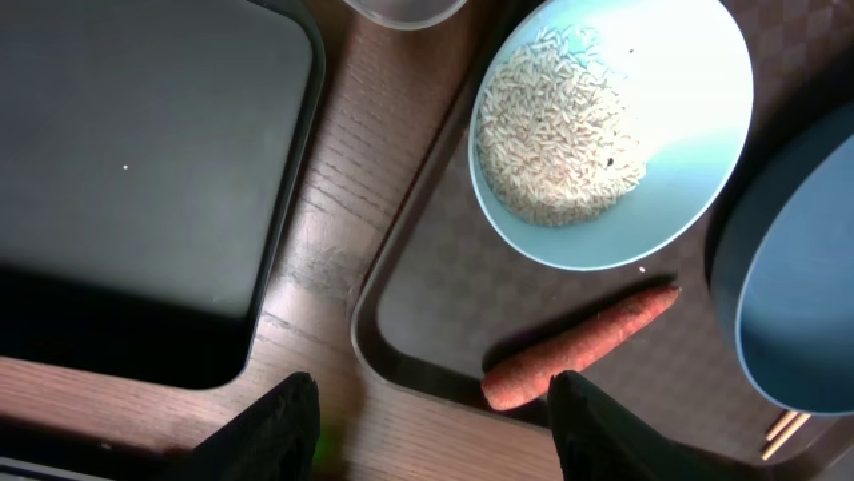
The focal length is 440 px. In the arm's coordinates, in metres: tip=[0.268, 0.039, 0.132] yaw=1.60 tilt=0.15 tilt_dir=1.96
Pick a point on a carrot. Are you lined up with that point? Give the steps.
Carrot: at (514, 385)
Spot straight below the gripper: (391, 197)
Offset right in the picture ~ 0.068 m
Offset up in the picture ~ -0.108 m
Picture right, in the arm's axes = (cos(yaw), sin(yaw)) = (cos(1.60), sin(1.60)) = (-0.029, 1.000)
Picture up, in the arm's axes = (-sin(yaw), cos(yaw)) = (-1.000, -0.029)
Move = offset right * picture right + offset up * picture up = 0.068 * (-0.029, 1.000) + (-0.108) * (-1.000, -0.029) = (0.106, 0.071) m
Goal = tip + move = (0.268, 0.039) + (0.106, 0.071) = (0.374, 0.110) m
Length of the move = sqrt(0.106**2 + 0.071**2) = 0.128 m
Lined up (within 0.02 m)? 0.128 >= 0.02, so no
